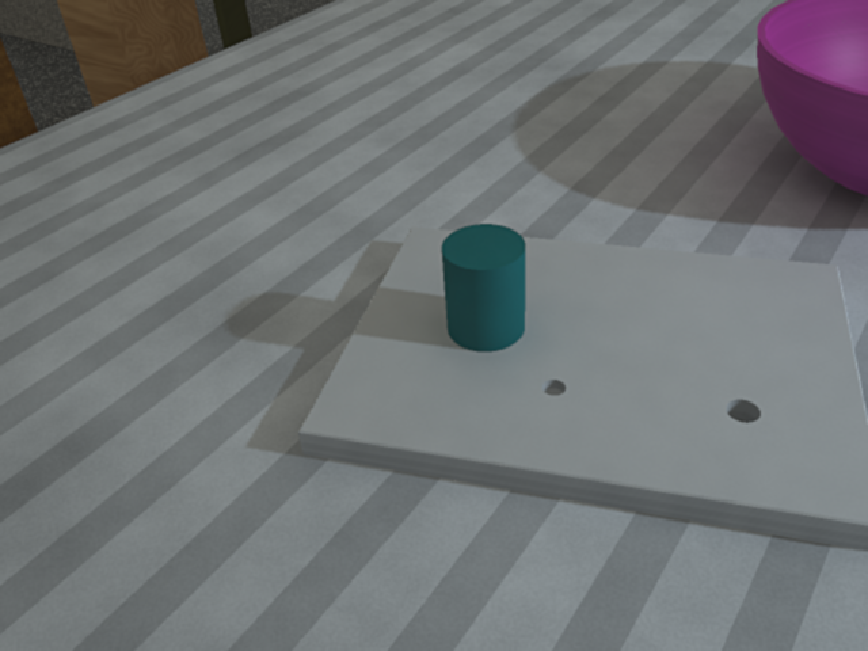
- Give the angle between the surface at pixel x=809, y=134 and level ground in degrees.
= 63
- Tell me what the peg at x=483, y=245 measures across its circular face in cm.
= 2.6
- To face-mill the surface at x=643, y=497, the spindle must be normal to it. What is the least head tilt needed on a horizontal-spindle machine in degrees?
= 0
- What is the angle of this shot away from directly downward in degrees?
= 52
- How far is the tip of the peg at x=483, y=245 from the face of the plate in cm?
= 3.2
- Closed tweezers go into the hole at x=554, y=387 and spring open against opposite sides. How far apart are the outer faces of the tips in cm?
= 0.7
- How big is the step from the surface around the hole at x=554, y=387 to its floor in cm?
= 0.4
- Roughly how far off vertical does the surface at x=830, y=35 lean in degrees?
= 20
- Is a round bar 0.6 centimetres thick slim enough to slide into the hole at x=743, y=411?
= Yes.
